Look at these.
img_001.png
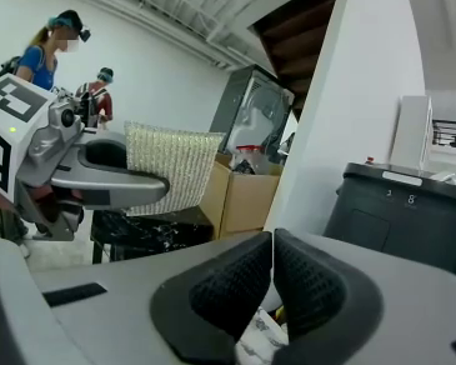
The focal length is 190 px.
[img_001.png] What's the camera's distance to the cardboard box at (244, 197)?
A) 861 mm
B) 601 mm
A)
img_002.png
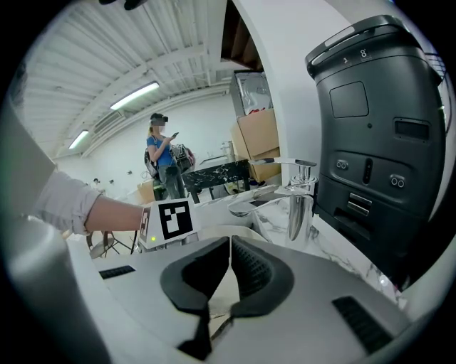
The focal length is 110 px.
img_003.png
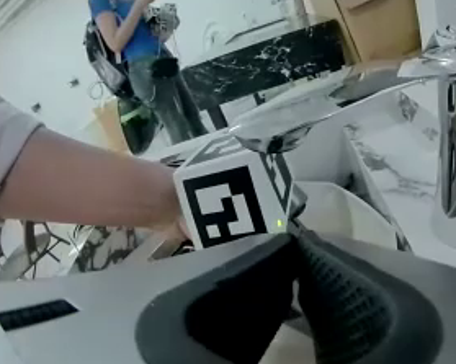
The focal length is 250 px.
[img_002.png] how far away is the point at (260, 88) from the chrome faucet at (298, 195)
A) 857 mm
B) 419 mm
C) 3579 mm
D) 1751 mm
D)
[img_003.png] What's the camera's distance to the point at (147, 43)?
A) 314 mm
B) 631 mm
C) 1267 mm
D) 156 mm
C)
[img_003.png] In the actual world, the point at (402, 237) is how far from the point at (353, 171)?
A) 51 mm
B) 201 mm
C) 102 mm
B)
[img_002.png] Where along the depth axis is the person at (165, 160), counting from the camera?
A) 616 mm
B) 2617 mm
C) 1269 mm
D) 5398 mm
C)
